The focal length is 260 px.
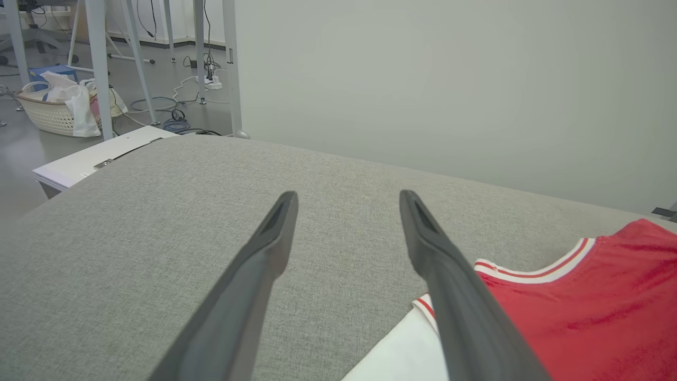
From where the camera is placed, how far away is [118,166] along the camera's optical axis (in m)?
0.35

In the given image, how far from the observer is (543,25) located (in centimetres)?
47.4

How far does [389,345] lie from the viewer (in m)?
0.19

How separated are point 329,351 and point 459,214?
24.0 cm

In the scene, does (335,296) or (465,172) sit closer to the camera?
(335,296)

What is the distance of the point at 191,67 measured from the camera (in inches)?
81.79

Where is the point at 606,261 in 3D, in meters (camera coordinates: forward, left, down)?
(0.267, -0.293, 0.087)

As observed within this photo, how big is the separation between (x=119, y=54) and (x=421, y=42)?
2.64 m

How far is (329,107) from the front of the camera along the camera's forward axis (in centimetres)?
63.9

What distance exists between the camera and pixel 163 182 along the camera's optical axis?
1.050ft

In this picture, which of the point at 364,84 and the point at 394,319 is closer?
the point at 394,319

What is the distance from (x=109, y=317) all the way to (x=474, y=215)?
0.39m

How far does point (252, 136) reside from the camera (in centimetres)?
72.9

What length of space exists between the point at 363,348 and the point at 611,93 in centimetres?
71.7

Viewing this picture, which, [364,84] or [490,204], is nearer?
[490,204]

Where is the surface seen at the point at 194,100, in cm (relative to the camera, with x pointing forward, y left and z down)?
(154.4, 86.6, -49.4)

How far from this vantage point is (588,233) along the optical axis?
34.8cm

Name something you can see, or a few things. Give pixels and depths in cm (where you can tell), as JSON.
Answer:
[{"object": "basket", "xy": [47, 111]}, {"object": "garment", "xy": [581, 307], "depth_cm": 22.7}]
